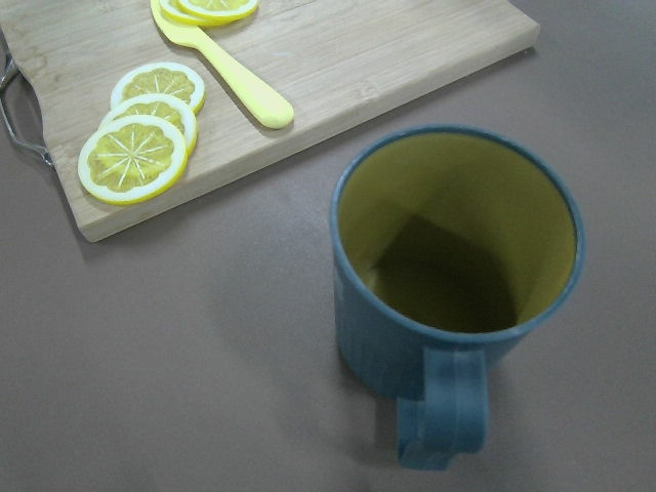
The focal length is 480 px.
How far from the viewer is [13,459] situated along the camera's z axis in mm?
209

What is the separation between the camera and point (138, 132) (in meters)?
0.270

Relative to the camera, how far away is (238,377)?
227 millimetres

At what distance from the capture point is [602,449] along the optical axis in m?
0.209

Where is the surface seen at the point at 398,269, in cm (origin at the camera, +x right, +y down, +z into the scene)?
(3.7, 1.1, 25.1)

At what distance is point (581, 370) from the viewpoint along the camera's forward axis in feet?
0.745

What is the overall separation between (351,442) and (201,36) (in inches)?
10.61

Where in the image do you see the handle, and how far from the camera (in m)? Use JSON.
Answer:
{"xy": [442, 410], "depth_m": 0.136}

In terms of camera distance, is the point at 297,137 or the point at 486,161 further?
the point at 297,137

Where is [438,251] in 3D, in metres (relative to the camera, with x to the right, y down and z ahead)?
(0.054, 0.001, 0.236)

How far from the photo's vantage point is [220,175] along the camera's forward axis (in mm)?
275

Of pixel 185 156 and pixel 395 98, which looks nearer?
pixel 185 156

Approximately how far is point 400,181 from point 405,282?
71 millimetres

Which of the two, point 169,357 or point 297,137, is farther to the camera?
point 297,137

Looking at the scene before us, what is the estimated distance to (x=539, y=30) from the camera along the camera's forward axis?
341 mm

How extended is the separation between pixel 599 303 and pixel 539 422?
73mm

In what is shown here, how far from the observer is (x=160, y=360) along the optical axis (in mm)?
232

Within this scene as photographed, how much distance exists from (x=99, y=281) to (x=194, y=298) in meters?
0.053
